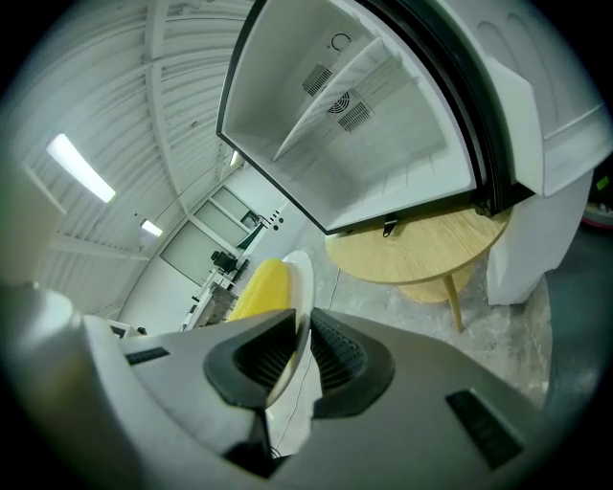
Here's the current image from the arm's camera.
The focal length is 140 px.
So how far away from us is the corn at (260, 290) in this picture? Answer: 13.1 cm.
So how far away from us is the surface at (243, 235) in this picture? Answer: 500.0 cm.
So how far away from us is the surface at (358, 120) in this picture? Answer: 31.8 cm.
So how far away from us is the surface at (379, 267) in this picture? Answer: 27.6 cm.
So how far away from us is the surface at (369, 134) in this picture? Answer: 33.8 cm.
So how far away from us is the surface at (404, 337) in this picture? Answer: 6.2 cm.
